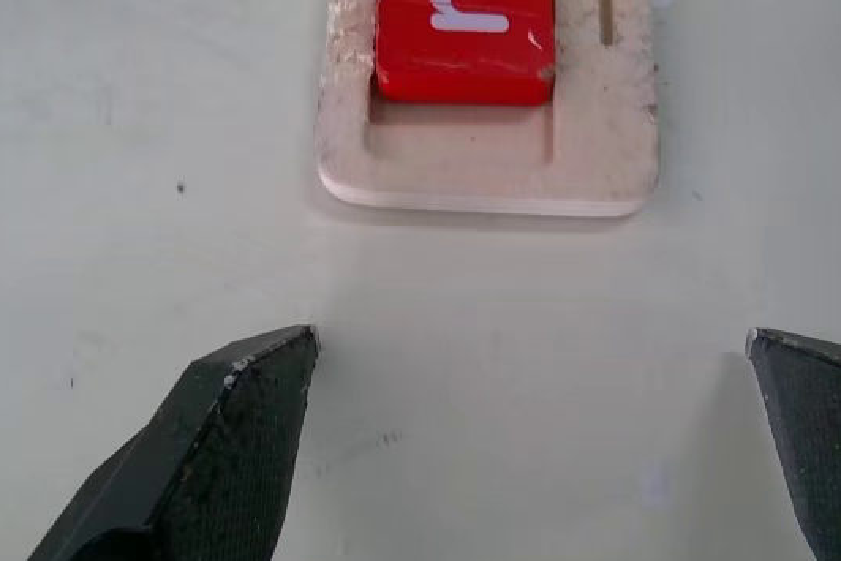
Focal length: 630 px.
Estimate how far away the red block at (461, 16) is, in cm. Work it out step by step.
Real span ~ 3.1 cm
Opposite edges: (379, 14), (554, 20)
Apparent span = sqrt((554 - 379)**2 + (20 - 14)**2) = 175 px
Distance from the camera = focal length * real span / apparent span = 630 * 3.1 / 175 = 11.2 cm
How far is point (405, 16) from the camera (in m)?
0.109
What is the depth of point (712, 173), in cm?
11.8
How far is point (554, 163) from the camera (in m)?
0.110
